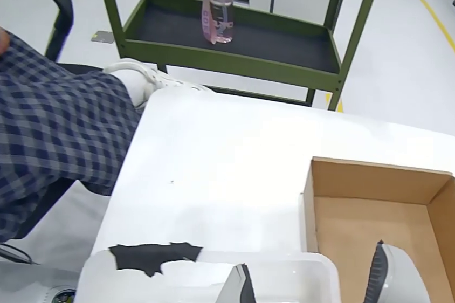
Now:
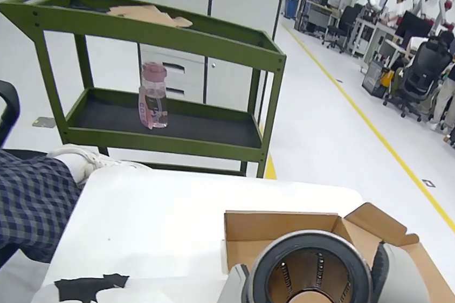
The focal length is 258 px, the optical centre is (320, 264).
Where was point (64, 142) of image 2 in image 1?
[121, 56]
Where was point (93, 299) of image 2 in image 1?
[158, 270]
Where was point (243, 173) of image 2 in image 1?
[309, 103]
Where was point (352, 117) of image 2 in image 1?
[436, 42]
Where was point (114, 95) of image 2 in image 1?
[175, 1]
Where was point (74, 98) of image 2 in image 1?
[133, 5]
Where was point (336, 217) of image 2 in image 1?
[449, 177]
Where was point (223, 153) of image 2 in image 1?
[293, 78]
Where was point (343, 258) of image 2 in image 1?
moved
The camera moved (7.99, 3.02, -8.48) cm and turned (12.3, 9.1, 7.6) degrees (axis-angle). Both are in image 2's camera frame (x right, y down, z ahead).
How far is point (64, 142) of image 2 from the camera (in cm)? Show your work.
Same point in image 1: (121, 56)
Lens distortion: too large to triangulate
Depth ≈ 73.4 cm
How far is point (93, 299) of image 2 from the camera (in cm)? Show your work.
Same point in image 1: (158, 270)
Lens distortion: too large to triangulate
Depth ≈ 26.9 cm
